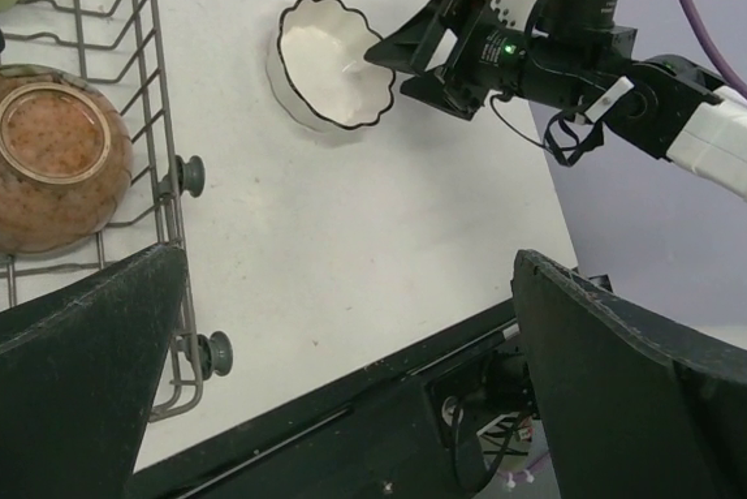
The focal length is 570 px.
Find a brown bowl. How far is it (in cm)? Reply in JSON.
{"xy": [21, 140], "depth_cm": 33.0}
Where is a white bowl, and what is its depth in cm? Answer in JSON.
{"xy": [332, 90], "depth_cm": 58.4}
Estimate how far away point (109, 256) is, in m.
0.416
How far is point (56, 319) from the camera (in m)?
0.092
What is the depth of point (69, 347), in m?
0.094
